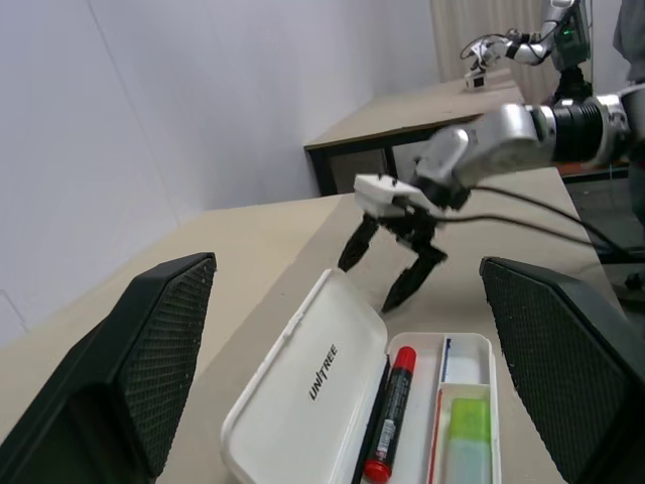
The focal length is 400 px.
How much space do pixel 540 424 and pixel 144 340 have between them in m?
0.07

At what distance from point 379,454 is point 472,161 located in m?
0.26

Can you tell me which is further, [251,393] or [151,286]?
[251,393]

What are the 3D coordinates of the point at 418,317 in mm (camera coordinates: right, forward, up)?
(99, 400, -74)

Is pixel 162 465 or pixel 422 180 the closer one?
pixel 162 465

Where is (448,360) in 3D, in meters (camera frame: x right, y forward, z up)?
(0.109, 0.335, -0.099)

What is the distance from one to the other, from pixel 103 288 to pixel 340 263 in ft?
1.53

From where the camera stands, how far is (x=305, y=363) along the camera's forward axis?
0.885 ft

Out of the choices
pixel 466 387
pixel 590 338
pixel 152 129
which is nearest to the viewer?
pixel 590 338

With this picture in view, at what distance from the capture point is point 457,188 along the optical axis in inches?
14.92

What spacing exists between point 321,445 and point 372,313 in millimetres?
136

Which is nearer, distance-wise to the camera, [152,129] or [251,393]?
[251,393]

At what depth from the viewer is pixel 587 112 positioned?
342 millimetres

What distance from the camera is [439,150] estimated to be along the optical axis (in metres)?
0.39

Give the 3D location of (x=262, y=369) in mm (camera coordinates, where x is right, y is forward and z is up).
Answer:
(-35, 237, -75)

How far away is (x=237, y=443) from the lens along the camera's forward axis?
205mm

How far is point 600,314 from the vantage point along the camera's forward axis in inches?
2.60

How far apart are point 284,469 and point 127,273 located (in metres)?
0.59

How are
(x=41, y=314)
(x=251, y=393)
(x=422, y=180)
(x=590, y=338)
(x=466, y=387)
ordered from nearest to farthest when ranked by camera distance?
(x=590, y=338) < (x=251, y=393) < (x=466, y=387) < (x=422, y=180) < (x=41, y=314)

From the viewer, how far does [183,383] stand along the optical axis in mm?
80

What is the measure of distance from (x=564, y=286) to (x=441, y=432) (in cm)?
23.8

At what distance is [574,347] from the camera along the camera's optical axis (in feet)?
0.22

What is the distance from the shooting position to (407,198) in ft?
1.19
